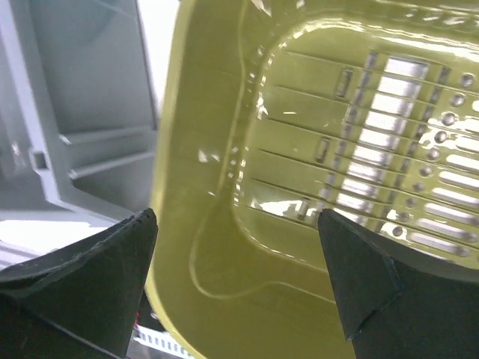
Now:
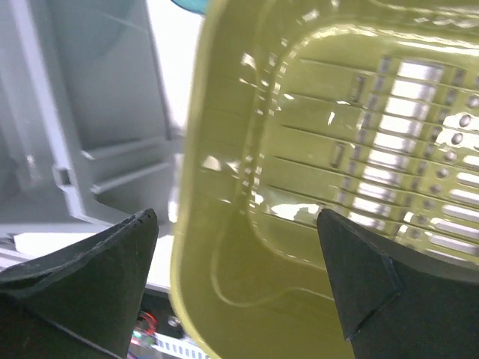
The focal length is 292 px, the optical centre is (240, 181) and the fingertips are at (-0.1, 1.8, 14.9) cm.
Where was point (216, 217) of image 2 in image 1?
[197, 209]
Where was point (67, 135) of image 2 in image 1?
[43, 117]
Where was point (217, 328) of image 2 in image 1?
[193, 320]
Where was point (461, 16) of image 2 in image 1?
[446, 12]
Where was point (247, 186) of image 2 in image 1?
[231, 178]
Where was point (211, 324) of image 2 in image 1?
[187, 315]
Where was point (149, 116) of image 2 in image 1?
[134, 105]
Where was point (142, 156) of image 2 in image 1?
[125, 144]
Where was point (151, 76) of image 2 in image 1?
[138, 65]
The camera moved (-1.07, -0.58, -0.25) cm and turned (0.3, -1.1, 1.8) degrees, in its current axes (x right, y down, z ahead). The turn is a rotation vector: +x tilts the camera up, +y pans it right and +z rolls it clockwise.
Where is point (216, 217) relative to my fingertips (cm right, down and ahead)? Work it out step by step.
Same point in image 1: (197, 209)
Lens distortion: small, but there's too little parallax to triangulate reliably
Depth: about 24.2 cm
Right of the camera = (x - centre x) * depth / focal length = (216 - 240) * 24.2 / 292 = -2.0 cm
Down from the camera = (y - centre y) * depth / focal length = (217 - 181) * 24.2 / 292 = 3.0 cm
From the fingertips = (right, down, depth) - fingertips = (-2.0, 3.0, 24.2) - (-0.1, 1.8, 14.9) = (-1.9, 1.2, 9.3) cm
Is that point where the fingertips would close? no
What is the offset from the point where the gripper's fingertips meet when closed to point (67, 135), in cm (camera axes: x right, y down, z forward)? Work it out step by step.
Same point in image 1: (43, 117)
Lens distortion: small
With the camera's turn undone = (43, 117) rotated by (-0.3, 1.1, -1.8) degrees = (49, 125)
Disparity in x = 49 - 67 = -18 px
Pixels from centre = 49 - 240 = -191 px
Depth = (focal length * move right - pixels from centre * move ahead) / disparity = (292 * (-1.07) - (-191) * (-0.25)) / (-18) = (-312.44 - 47.75) / (-18) = -360.19 / (-18) = 20.0 cm
Right of the camera: about -12.0 cm
Down from the camera: about -3.2 cm
From the fingertips = (right, down, depth) - fingertips = (-12.0, -3.2, 20.0) - (-0.1, 1.8, 14.9) = (-11.9, -5.0, 5.1) cm
Is that point where the fingertips would close? no
